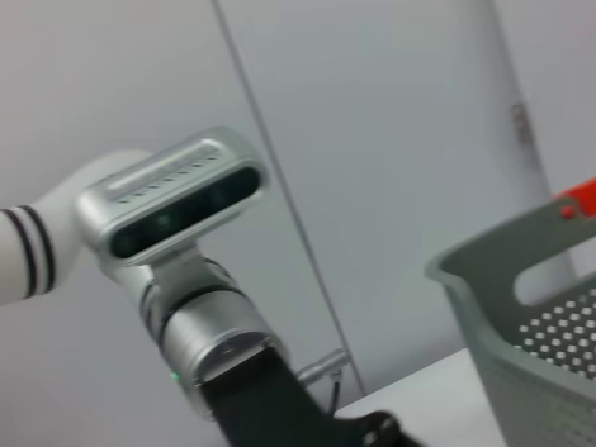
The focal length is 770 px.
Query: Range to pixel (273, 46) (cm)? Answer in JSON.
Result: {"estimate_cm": 75.6}
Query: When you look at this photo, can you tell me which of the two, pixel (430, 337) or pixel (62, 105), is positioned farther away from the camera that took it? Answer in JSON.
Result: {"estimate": "pixel (430, 337)"}
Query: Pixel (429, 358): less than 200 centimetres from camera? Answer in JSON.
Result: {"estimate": true}
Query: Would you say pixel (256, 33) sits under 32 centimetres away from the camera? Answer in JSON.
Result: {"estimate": false}
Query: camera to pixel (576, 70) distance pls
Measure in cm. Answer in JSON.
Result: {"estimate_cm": 73.9}
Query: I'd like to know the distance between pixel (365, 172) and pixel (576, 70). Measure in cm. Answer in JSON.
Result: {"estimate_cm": 22.0}
